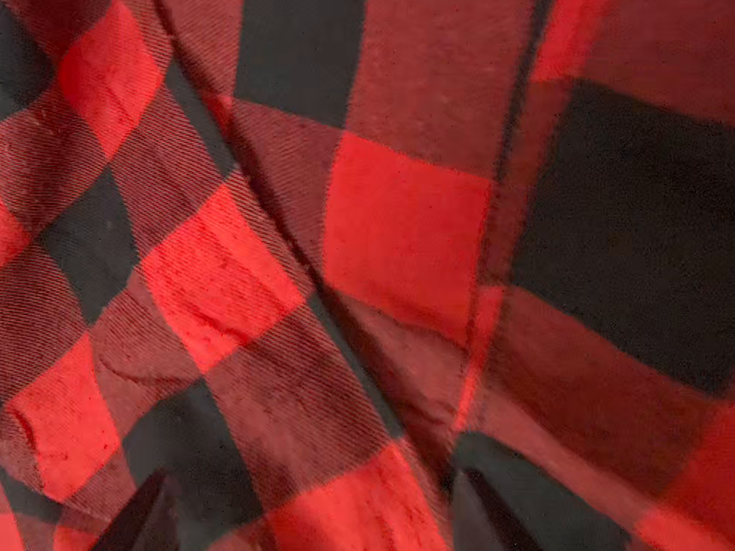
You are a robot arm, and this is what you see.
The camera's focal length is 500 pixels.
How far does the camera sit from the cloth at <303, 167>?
0.120 m
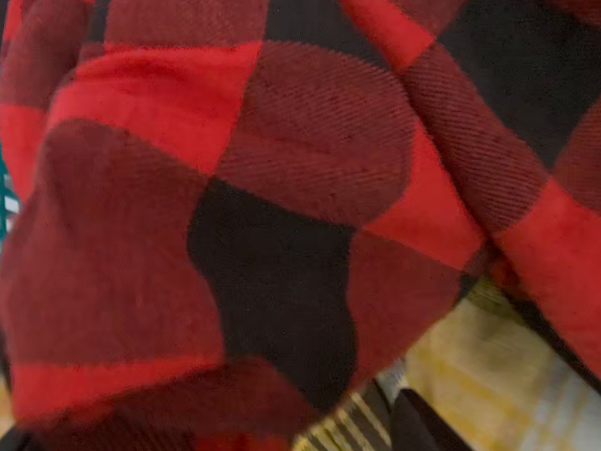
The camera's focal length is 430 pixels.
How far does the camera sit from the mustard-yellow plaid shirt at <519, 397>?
0.143 m
